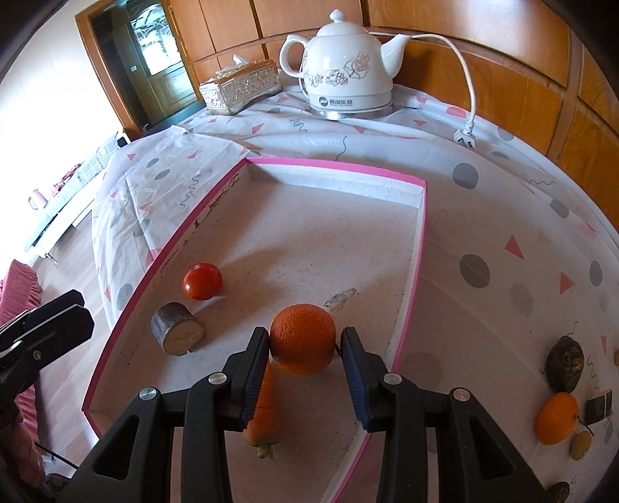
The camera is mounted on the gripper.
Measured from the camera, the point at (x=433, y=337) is 13.4 cm away.
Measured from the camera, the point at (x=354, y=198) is 20.6 cm away.
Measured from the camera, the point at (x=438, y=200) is 19.3 cm away.
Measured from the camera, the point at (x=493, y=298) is 13.8 cm away.
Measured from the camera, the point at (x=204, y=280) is 15.9 cm away.
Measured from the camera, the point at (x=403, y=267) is 16.2 cm away.
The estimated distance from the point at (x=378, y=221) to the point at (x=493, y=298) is 11.5 cm.
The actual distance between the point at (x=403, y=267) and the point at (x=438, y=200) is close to 9.0 cm.
